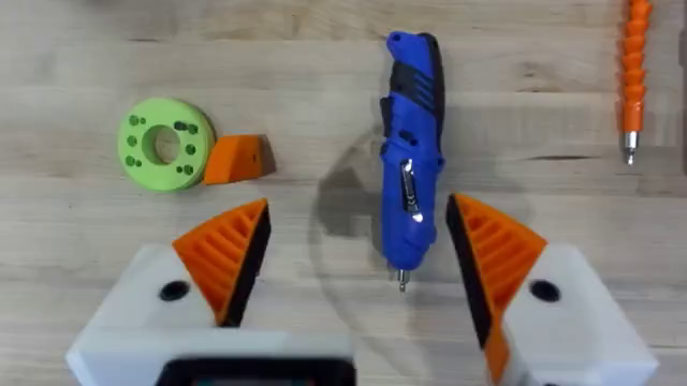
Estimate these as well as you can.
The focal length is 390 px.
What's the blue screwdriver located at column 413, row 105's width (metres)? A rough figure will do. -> 0.05 metres
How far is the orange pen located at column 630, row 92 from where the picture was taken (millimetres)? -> 335 millimetres
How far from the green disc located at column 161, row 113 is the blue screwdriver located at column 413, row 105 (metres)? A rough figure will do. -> 0.23 metres
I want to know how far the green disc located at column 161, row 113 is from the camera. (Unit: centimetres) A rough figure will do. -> 36 centimetres
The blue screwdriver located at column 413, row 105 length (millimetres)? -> 198 millimetres
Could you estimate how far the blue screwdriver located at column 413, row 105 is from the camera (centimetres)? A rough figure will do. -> 33 centimetres
